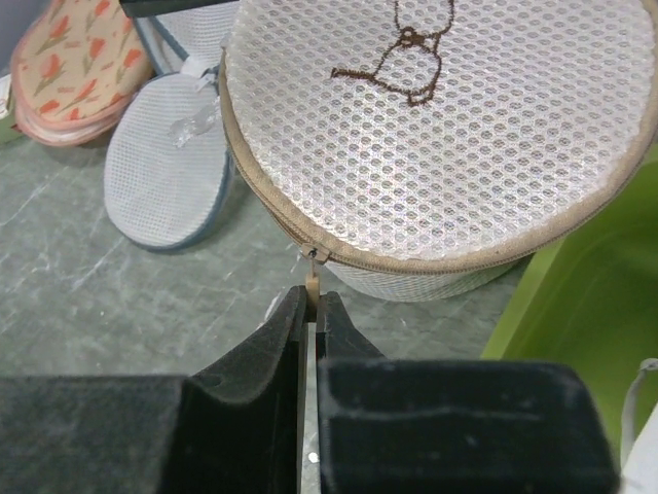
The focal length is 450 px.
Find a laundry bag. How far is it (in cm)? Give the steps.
Position in the image: (442, 122)
Opposite edges: (231, 150), (646, 150)
Apparent size = 646 - 231 = 415 px
Actual size ≈ 13.6 cm
Depth = focal length × actual size / apparent size = 450 × 13.6 / 415 = 14.7 cm
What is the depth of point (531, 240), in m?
0.14
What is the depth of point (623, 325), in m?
0.25
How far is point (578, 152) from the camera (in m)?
0.14
